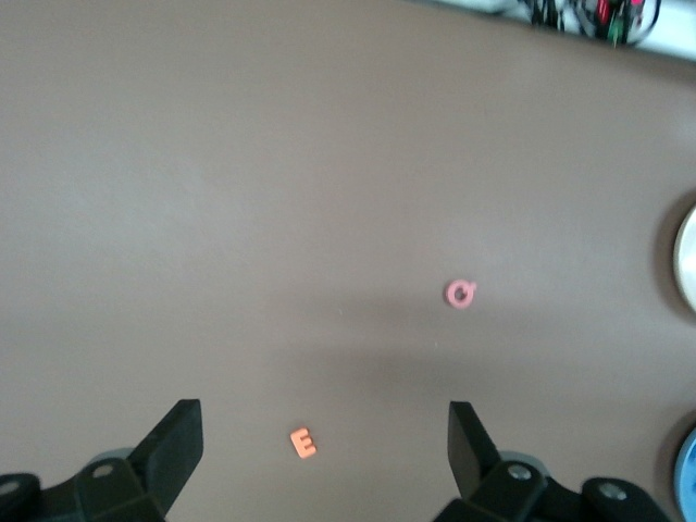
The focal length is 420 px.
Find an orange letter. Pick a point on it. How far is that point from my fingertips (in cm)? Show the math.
Where the fingertips would meet: at (325, 425), depth ≈ 16.4 cm
Orange letter: at (300, 437), depth ≈ 49.7 cm
Ahead = object depth − fingertip depth = 49.7 − 16.4 = 33.3 cm
Right of the fingertips ≈ -5.0 cm
Down from the fingertips ≈ 14.1 cm
Distance = √(ahead² + right² + down²) = √(33.3² + (-5.0)² + 14.1²) = 36.5 cm
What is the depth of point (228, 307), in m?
0.491
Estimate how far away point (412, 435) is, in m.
0.523
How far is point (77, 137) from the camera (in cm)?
46.6
